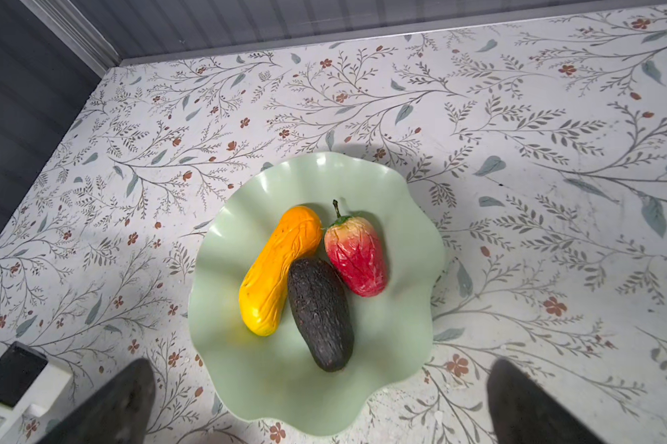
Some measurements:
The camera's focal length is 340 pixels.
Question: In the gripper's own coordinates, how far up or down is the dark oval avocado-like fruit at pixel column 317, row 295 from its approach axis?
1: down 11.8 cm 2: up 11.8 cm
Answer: 1: down 11.8 cm

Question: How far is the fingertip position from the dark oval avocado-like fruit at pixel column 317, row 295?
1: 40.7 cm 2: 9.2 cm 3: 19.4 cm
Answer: 3: 19.4 cm

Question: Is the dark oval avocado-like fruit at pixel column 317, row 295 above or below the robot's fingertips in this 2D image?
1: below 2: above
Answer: 2: above

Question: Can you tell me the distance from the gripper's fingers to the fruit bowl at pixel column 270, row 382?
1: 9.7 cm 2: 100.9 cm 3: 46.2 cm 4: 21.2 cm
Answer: 4: 21.2 cm

